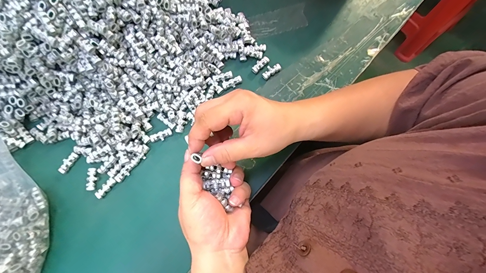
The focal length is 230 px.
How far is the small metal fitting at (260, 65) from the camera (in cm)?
35.3
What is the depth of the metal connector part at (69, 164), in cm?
32.2
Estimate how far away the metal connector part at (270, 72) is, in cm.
35.1
